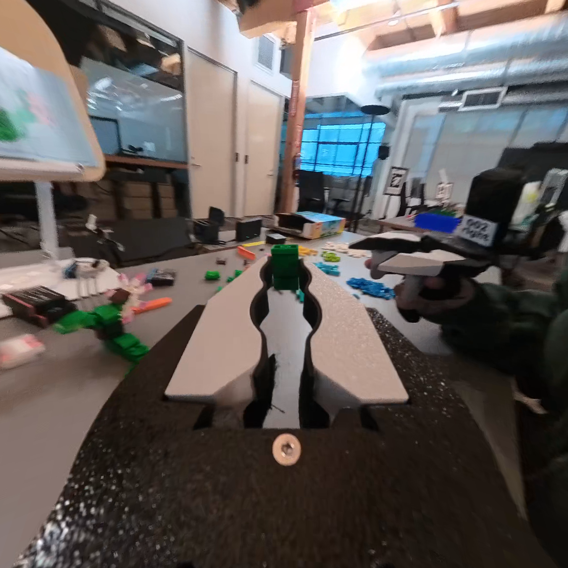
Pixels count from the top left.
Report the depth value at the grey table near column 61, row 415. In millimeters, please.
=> 187mm
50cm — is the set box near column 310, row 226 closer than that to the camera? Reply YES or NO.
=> NO
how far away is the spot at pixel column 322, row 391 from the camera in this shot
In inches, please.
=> 2.8in
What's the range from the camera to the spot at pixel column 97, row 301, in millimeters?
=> 337mm
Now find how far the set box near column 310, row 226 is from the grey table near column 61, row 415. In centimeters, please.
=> 76.0cm
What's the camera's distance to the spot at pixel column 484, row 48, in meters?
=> 3.407m
